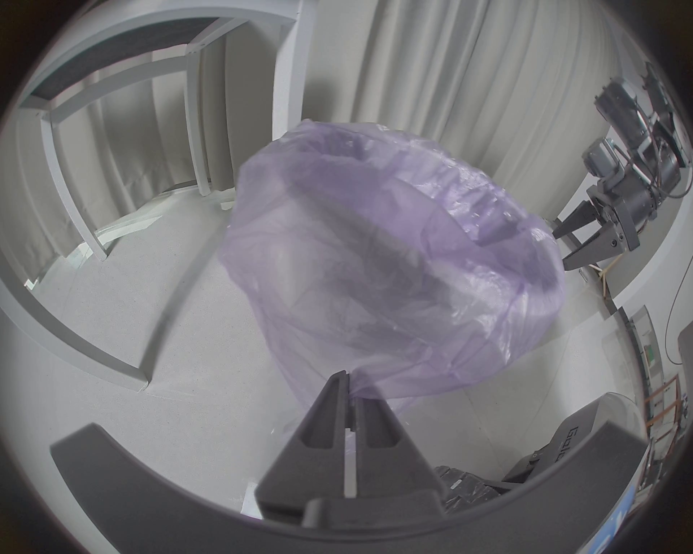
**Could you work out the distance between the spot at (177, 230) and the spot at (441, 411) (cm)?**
65.4

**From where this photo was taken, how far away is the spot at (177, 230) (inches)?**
13.7

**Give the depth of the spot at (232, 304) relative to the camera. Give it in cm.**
27.7

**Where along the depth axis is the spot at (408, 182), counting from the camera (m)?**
0.194

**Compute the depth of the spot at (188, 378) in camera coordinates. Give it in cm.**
19.6

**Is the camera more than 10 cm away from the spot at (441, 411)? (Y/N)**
Y

